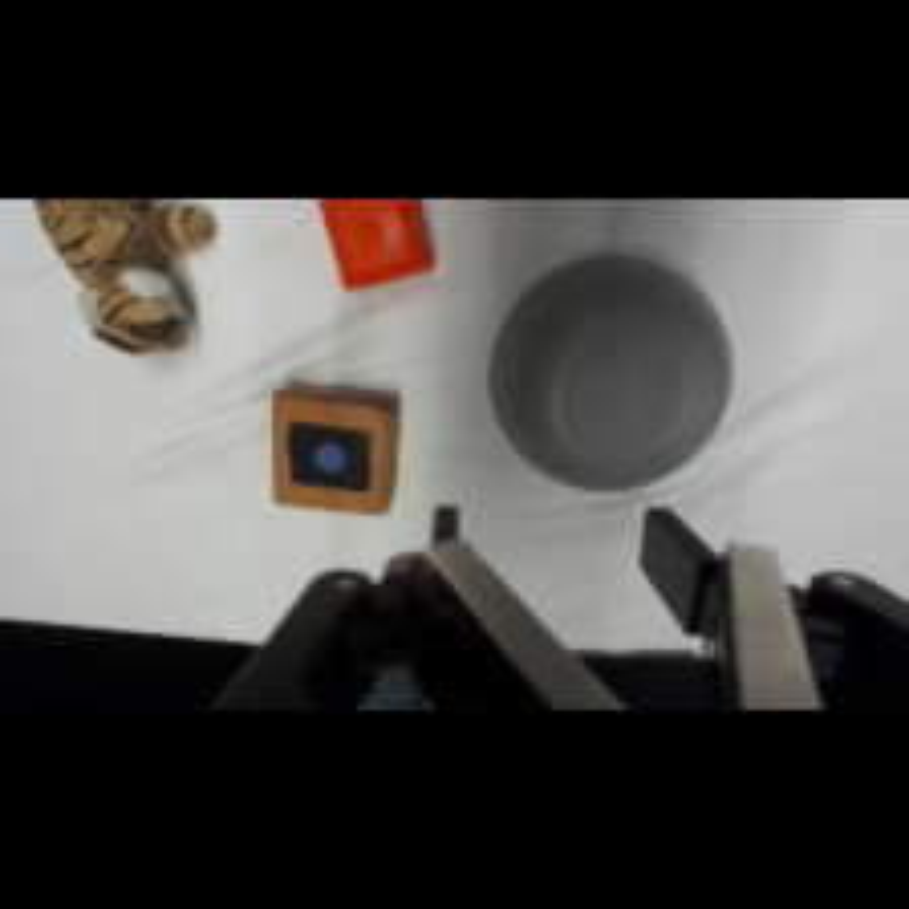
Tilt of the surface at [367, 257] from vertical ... 86 deg
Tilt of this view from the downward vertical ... 19 deg
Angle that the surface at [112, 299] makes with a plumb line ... 74 deg
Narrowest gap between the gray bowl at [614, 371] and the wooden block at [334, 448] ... 6.9 cm
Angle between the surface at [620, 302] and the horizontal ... 31 deg
